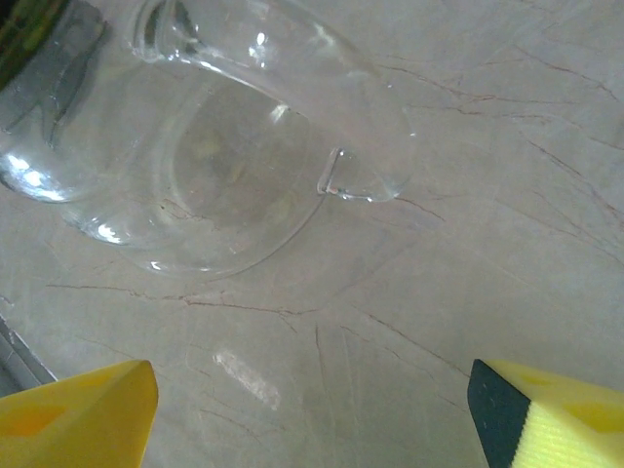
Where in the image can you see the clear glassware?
(195, 146)

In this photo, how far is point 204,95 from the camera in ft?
0.56

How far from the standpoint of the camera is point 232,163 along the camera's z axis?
0.509 feet

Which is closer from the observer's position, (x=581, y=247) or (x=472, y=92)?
(x=581, y=247)

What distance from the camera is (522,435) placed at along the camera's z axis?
72mm

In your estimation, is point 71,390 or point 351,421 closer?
point 71,390

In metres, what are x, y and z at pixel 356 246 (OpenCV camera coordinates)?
(0.016, 0.004, 0.127)

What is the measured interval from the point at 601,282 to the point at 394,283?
5.4 cm

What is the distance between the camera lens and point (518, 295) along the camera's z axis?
10.5 cm

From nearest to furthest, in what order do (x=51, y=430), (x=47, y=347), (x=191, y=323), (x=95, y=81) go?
(x=51, y=430), (x=191, y=323), (x=47, y=347), (x=95, y=81)

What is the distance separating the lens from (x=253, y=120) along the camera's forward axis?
0.512 feet

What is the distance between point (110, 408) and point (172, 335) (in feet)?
0.25

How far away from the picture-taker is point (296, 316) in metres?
0.13

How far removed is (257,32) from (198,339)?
128mm

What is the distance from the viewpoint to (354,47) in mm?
146

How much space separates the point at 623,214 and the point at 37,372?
227mm

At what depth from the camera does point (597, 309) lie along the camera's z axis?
0.10m

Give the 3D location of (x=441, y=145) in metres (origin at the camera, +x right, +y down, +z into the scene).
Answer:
(0.043, -0.029, 0.124)
